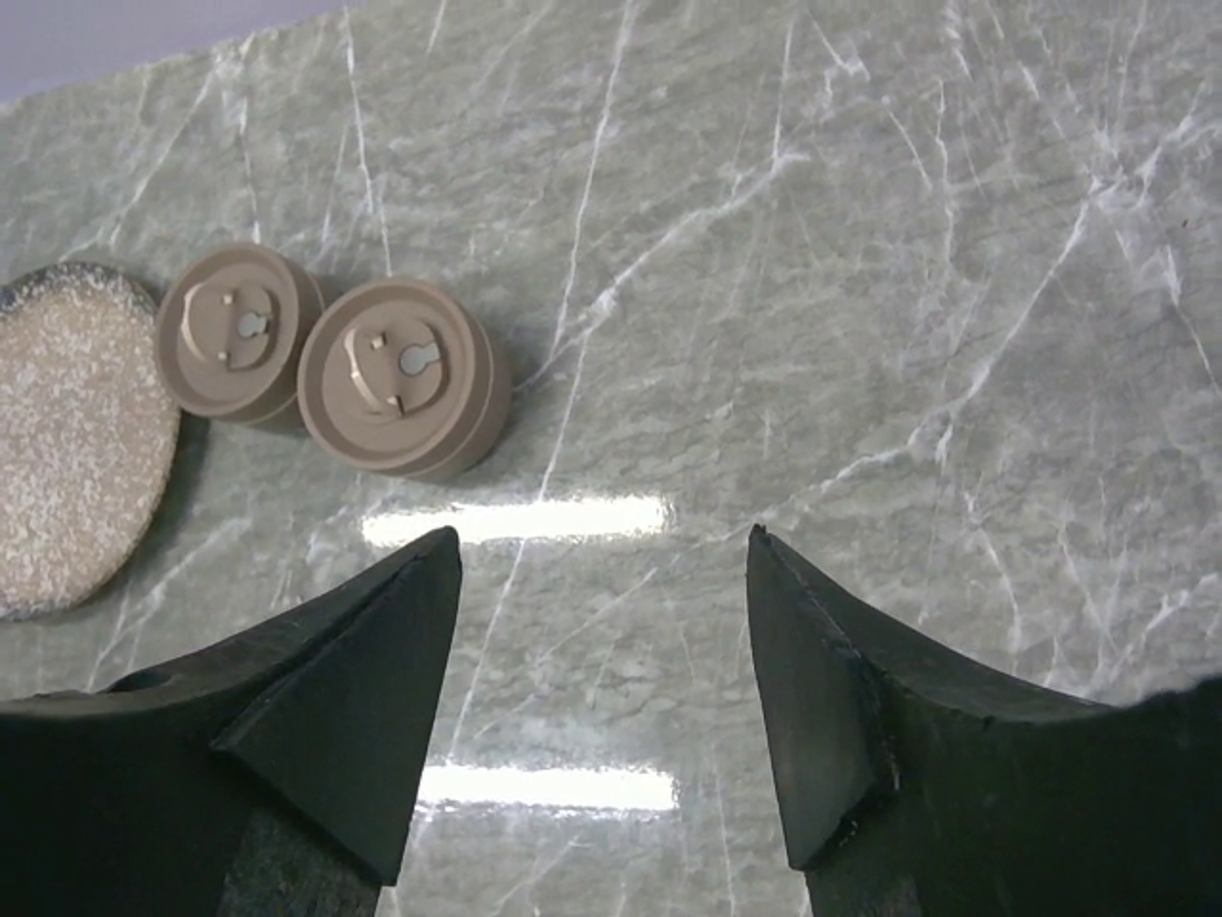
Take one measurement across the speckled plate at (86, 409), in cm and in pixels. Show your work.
True span: about 25.4 cm
Edge pixels: (89, 264), (89, 595)
Span in the image = 595 - 264 = 331 px
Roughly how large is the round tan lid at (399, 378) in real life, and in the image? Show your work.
True span: about 12.6 cm
Edge pixels: (311, 334), (501, 429)
Span in the image = sqrt((501 - 311)^2 + (429 - 334)^2) = 212 px
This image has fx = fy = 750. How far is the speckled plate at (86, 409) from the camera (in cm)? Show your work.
Distance from the camera = focal length * true span / span in the image = 750 * 25.4 / 331 = 57.6 cm
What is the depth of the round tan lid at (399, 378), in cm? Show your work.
Distance from the camera = focal length * true span / span in the image = 750 * 12.6 / 212 = 44.6 cm
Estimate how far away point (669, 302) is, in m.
0.461
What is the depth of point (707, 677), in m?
0.420
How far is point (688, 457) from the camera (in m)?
0.443
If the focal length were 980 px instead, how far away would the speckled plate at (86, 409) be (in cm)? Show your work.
Distance from the camera = focal length * true span / span in the image = 980 * 25.4 / 331 = 75.2 cm
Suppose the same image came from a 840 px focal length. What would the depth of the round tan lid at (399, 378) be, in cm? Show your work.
Distance from the camera = focal length * true span / span in the image = 840 * 12.6 / 212 = 49.9 cm
